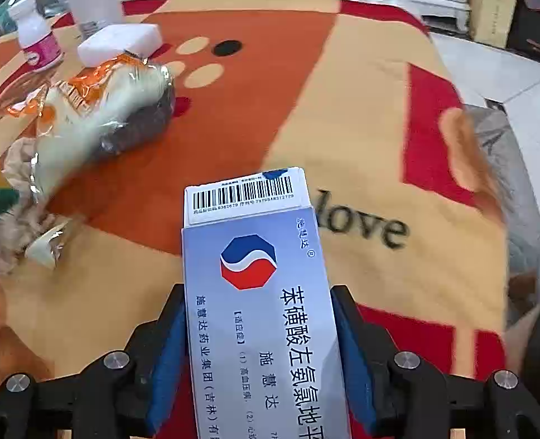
<question>Where along the depth axis is point column 287, row 0, counting from the camera?
A: 3.8 in
B: 7.6 in
C: 14.9 in</question>
<answer>C</answer>
<question>Where along the depth axis is point column 522, row 116, counting from the camera?
A: 38.4 in
B: 17.7 in</question>
<answer>A</answer>
<question>Where along the depth axis is point column 384, row 308, counting from the camera?
A: 6.2 in
B: 3.3 in</question>
<answer>A</answer>
<question>Where along the depth axis is point column 312, row 128, counting from the camera?
A: 9.0 in
B: 4.1 in
C: 6.1 in</question>
<answer>A</answer>
